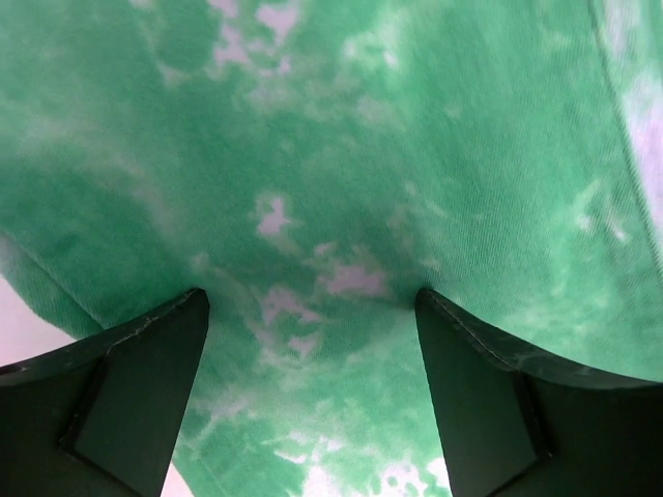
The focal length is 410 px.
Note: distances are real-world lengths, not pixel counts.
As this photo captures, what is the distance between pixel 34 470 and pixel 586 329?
184mm

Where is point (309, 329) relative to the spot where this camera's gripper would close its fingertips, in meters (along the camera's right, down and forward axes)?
(0.000, 0.013, 0.005)

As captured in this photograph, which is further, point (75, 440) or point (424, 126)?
point (424, 126)

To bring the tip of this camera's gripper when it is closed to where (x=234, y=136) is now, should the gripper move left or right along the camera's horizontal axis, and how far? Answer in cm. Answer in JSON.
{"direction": "left", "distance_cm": 2.3}

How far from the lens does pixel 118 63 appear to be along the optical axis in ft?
0.393

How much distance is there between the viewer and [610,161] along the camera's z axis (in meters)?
0.143

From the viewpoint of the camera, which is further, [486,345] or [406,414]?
[406,414]

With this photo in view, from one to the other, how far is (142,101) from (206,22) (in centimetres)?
3.1

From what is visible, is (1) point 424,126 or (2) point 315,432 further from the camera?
(2) point 315,432

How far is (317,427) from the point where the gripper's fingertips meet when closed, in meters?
0.059

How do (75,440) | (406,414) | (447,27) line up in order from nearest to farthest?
(75,440), (447,27), (406,414)

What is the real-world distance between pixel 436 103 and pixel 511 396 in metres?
0.095

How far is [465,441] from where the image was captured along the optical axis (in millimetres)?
96

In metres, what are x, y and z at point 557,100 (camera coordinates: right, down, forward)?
(0.078, -0.050, 0.134)

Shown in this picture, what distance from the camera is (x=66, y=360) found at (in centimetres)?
8.1

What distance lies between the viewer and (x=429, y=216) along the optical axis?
0.472ft

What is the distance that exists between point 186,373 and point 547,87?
15.0 centimetres

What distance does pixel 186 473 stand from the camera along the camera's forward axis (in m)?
0.167

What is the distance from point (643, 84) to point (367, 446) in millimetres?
170

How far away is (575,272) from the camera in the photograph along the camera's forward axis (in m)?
0.156

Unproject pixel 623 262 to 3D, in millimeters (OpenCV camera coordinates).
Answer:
(116, 4, 156)

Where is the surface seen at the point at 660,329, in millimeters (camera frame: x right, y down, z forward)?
(140, 32, 167)

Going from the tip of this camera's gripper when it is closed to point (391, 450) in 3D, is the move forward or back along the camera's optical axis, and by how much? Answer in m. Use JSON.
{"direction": "forward", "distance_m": 0.026}

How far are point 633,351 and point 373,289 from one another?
11.7cm

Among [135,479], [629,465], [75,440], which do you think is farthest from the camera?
[135,479]

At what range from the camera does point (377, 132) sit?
0.133 m

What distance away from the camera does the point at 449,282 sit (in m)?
0.153
